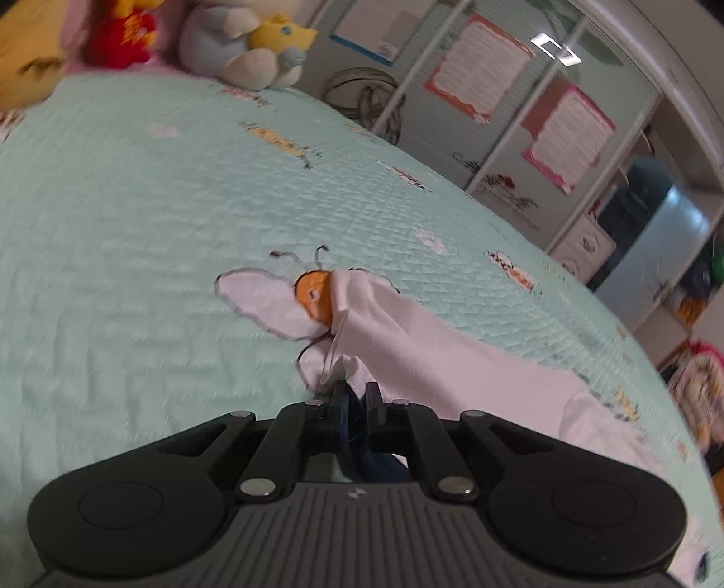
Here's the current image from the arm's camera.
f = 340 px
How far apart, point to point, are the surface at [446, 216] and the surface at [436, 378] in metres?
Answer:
about 0.47 metres
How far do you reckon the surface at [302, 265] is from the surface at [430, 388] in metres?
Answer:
about 0.12 metres
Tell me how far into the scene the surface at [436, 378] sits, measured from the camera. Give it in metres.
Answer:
about 0.18 metres
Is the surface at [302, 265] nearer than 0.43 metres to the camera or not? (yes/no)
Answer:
yes
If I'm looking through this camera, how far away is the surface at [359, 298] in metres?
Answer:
about 0.21 metres
